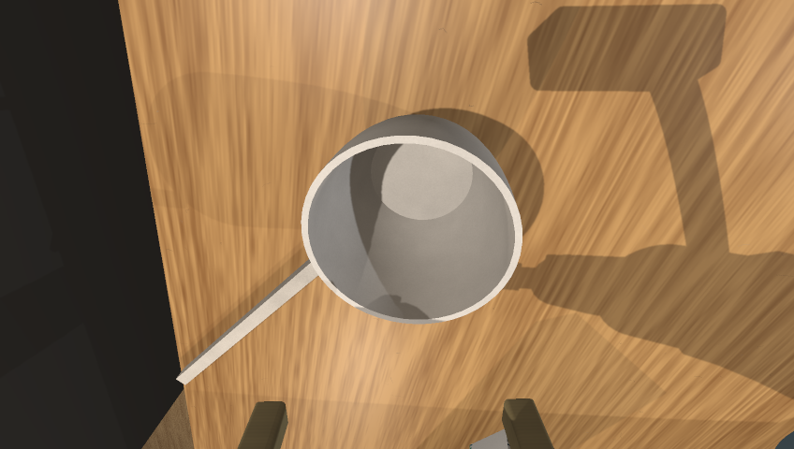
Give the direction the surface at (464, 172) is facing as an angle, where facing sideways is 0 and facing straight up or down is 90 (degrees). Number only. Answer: 90
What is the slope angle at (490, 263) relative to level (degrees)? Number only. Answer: 87
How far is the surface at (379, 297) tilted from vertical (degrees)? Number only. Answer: 1
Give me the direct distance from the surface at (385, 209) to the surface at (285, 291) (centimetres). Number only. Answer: 9
